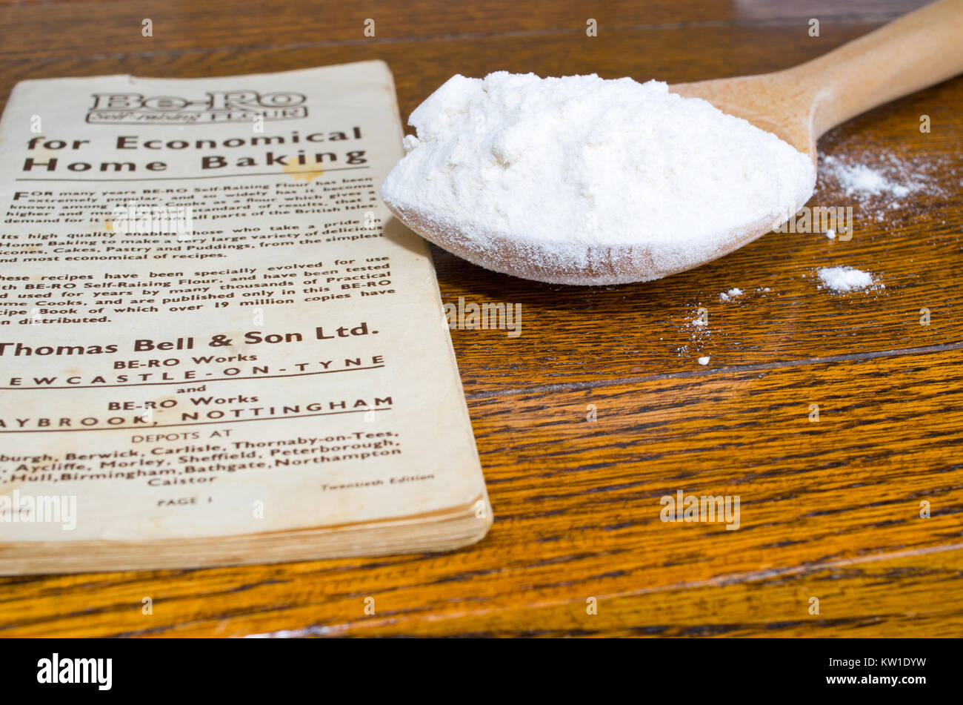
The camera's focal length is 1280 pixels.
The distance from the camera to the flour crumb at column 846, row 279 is 30.5 cm.
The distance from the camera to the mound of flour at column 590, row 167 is 27.7 cm.
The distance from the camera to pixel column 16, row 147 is 33.1 cm.
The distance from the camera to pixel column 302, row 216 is 31.4 cm.
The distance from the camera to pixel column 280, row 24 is 42.3 cm.
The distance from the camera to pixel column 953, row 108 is 37.8 cm.
